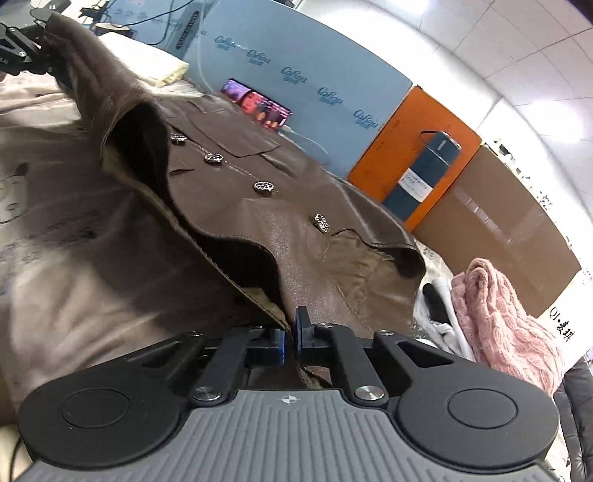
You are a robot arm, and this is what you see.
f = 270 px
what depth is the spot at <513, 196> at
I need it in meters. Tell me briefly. From where the picture was taken, the spot at <513, 196> is about 0.481m away.
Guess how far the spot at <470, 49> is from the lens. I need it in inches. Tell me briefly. Looking through the camera, the spot at <470, 49> is about 89.4in away.
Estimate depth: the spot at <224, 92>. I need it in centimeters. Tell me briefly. The estimated depth of the spot at <224, 92> from the camera is 53.1cm.
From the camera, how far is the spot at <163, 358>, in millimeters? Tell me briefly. From the viewpoint of this photo, the spot at <163, 358> is 74mm away.
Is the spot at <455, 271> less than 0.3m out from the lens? no
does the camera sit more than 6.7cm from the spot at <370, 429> no
